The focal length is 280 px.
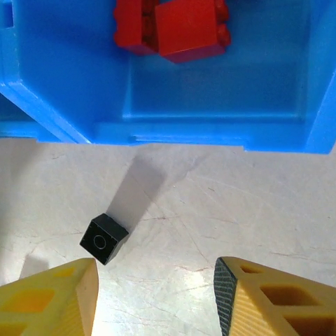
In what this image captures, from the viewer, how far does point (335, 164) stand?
0.620 feet

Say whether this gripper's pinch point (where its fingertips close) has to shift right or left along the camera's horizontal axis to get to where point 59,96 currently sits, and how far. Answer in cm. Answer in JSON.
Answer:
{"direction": "left", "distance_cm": 5.6}

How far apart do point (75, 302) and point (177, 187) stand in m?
0.168

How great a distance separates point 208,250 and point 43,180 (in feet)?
0.596

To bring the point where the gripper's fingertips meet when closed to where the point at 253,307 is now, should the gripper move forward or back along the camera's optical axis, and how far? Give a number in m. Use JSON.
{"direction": "back", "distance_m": 0.031}

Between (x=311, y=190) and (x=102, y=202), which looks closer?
(x=311, y=190)

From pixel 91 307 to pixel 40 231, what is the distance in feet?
0.801

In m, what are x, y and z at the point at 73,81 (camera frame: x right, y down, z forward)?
(-0.055, -0.050, 0.156)

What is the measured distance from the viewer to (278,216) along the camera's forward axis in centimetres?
20.7

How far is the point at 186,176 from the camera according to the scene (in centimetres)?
22.7

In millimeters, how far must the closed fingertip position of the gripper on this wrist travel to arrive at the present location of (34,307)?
39

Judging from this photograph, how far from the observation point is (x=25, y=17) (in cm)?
12.6

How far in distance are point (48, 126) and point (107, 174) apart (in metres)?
0.093

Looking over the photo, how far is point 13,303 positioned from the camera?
0.211 ft

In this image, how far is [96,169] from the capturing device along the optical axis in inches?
10.09

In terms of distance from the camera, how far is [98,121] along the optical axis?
0.600ft

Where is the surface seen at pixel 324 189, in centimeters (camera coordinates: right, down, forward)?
(10.7, 1.5, 19.4)

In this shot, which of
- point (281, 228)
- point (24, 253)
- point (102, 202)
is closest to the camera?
point (281, 228)

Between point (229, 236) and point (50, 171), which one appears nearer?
point (229, 236)

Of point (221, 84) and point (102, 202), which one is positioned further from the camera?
point (102, 202)

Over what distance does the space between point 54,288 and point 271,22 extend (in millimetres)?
198

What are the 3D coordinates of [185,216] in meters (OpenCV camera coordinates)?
(0.014, 0.041, 0.233)

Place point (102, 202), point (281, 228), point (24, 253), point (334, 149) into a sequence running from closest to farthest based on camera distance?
point (334, 149)
point (281, 228)
point (102, 202)
point (24, 253)

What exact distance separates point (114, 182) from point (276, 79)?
156 millimetres

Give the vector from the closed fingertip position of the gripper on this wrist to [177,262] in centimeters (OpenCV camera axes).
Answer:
(1.2, 4.8, 15.0)

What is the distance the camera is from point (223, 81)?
0.201 meters

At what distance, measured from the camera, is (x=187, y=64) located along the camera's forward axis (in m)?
0.208
